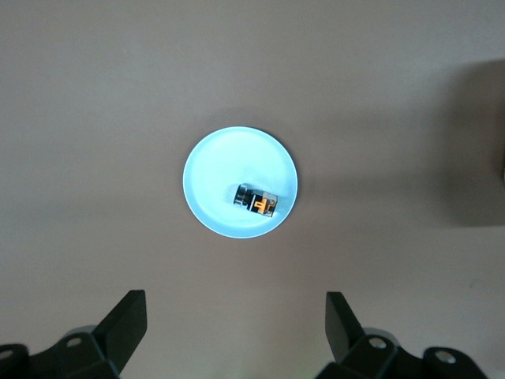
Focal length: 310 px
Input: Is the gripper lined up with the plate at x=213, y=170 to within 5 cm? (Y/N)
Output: N
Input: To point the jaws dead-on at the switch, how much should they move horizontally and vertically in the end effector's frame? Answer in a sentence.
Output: To center the switch on the tool axis, the gripper moves 1.2 cm to the right and 2.4 cm up.
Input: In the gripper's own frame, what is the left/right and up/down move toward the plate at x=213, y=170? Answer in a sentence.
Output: The alignment correction needed for the plate at x=213, y=170 in the gripper's frame is 5.8 cm to the left and 7.0 cm up.
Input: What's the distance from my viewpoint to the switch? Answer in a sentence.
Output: The switch sits 47.5 cm from the camera.
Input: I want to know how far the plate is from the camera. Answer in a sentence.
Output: The picture puts the plate at a depth of 50.1 cm.
